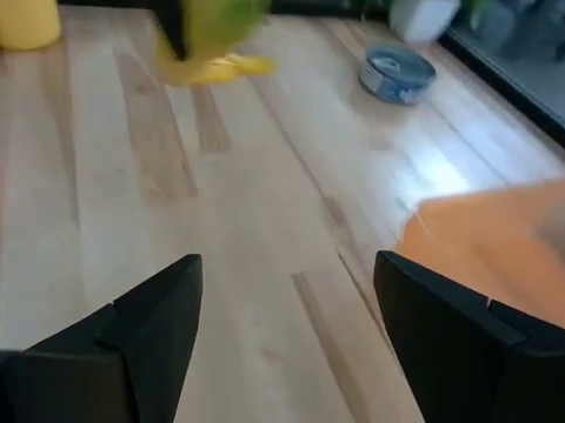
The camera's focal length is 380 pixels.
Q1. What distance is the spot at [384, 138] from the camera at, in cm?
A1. That's 40.7 centimeters.

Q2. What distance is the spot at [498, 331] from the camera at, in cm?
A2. That's 6.6 centimeters.

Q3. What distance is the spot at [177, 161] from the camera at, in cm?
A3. That's 31.2 centimeters.

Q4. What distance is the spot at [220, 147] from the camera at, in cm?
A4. That's 33.6 centimeters.

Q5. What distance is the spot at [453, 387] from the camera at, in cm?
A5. That's 7.7 centimeters.

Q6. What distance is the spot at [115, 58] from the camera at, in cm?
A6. That's 39.1 centimeters.

